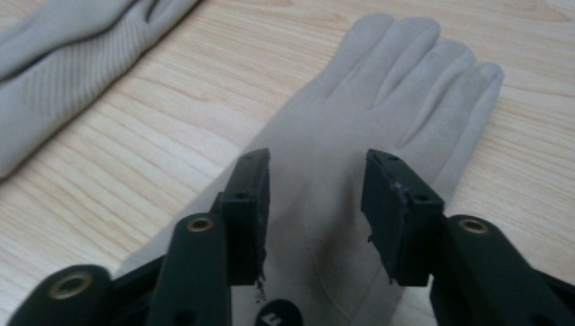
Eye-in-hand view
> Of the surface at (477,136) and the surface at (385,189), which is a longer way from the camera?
the surface at (477,136)
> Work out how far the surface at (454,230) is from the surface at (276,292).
about 5.6 cm
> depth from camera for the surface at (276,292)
about 9.6 cm
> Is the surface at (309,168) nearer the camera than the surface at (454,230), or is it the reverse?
the surface at (454,230)
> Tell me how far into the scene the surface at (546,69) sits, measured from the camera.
about 17.0 cm
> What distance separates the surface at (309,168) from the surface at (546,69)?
about 15.3 cm
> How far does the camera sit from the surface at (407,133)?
about 13.7 cm
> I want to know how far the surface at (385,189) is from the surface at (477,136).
about 8.6 cm
